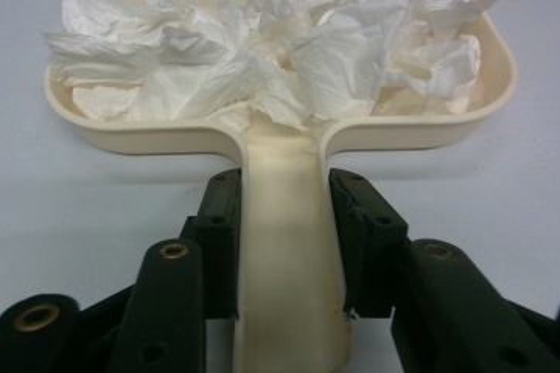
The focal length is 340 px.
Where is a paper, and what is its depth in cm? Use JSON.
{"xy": [176, 81], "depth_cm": 11.1}
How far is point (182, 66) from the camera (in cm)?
11.0
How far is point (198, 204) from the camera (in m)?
0.118
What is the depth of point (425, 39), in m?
0.118
